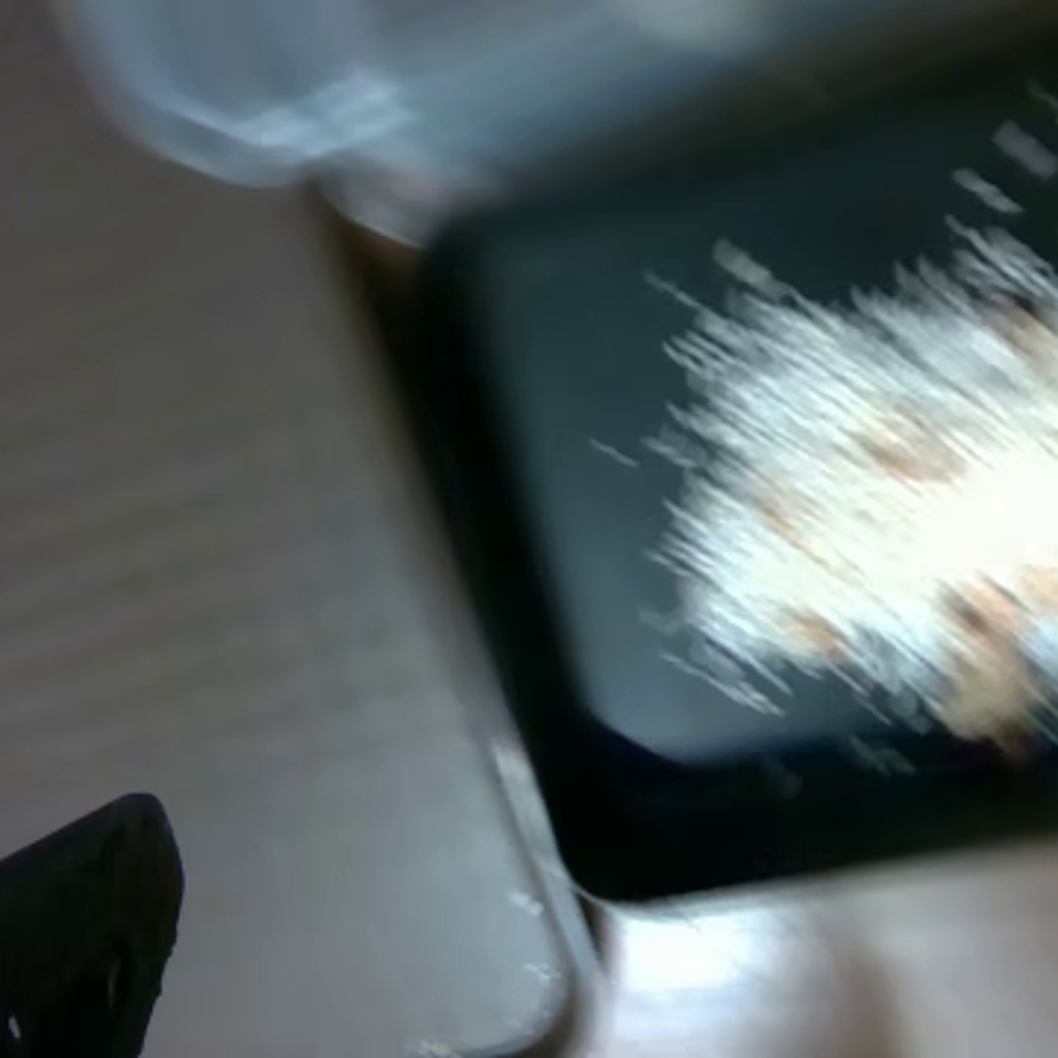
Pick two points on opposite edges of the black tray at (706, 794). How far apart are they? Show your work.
Real size ≈ 19.5 cm
Opposite edges: (924, 84), (1055, 822)
Size in the image = √((1055 − 924)² + (822 − 84)²) = 750 px
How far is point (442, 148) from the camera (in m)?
0.250
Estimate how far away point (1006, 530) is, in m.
0.255
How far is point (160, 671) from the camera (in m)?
0.303
